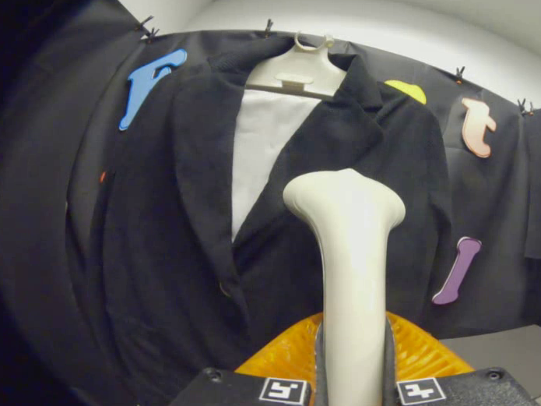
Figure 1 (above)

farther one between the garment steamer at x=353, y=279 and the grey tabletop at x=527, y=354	grey tabletop
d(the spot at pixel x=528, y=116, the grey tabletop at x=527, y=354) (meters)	1.07
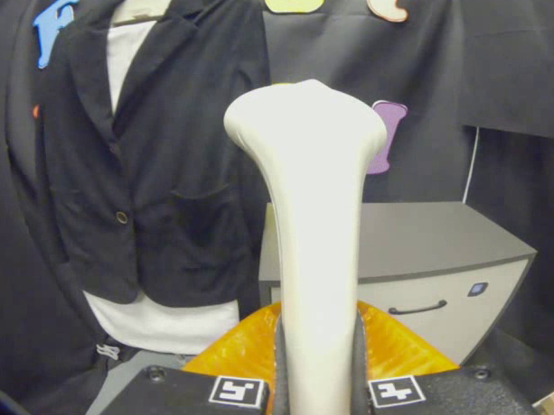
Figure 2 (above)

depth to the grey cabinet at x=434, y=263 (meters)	0.43
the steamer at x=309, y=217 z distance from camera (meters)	0.13
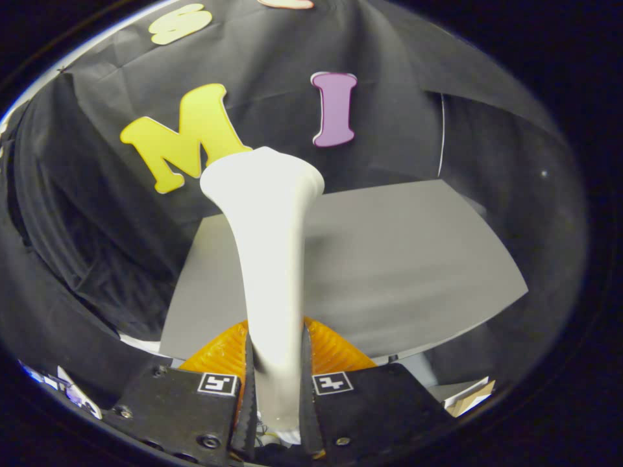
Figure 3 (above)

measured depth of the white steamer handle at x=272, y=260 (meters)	0.12
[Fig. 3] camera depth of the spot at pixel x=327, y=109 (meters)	0.52
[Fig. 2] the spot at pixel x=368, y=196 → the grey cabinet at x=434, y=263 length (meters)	0.62
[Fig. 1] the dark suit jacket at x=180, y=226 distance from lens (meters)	0.22
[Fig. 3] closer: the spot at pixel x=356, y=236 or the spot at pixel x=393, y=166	spot at pixel x=356, y=236
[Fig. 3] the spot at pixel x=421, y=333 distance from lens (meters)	0.20
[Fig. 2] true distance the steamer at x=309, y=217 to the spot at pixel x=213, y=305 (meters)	0.45
